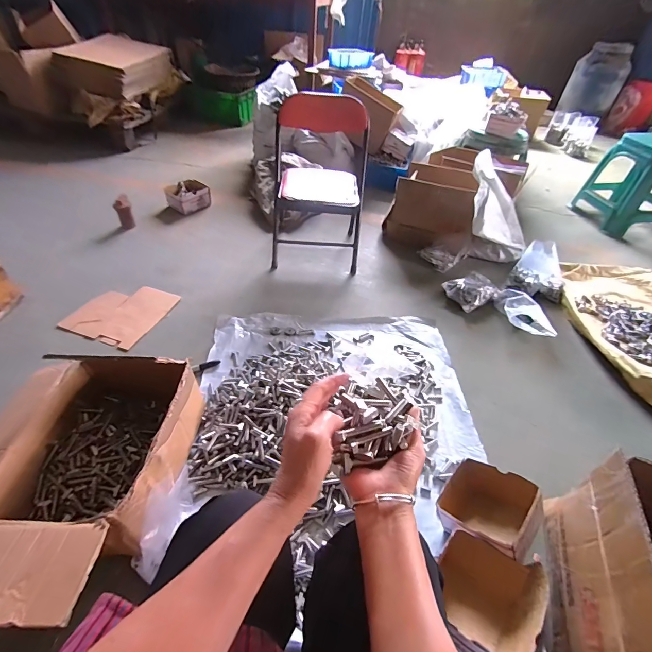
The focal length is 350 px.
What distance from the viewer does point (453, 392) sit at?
3.133 ft

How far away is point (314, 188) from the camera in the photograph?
1273mm

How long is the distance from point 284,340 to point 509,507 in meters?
0.698

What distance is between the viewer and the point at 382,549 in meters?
0.316

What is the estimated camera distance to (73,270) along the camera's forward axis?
3.988 feet

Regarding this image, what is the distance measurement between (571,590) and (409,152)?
1.957 meters

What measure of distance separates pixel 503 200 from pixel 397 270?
509 mm

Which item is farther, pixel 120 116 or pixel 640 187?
pixel 120 116

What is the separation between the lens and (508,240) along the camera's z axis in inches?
56.65

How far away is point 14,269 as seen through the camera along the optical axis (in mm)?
1185

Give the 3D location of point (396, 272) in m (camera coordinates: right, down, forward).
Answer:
(0.283, -0.215, 1.393)

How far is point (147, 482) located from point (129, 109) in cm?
241.1

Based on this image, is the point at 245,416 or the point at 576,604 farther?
the point at 245,416

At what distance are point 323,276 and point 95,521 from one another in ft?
3.233

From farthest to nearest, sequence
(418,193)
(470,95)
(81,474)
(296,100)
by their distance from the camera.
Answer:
(470,95)
(418,193)
(296,100)
(81,474)

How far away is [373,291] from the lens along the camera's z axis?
4.226 feet

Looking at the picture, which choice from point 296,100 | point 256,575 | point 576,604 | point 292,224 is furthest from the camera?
point 292,224

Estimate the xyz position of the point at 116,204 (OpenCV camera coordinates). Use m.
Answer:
(-0.877, -0.509, 1.459)

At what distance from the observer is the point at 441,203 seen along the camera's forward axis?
4.619 feet

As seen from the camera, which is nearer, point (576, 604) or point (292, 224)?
point (576, 604)

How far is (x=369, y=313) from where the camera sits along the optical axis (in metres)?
1.183

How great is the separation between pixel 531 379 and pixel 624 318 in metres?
0.496

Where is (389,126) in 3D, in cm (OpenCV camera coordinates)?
(34.5, -108.9, 190.9)
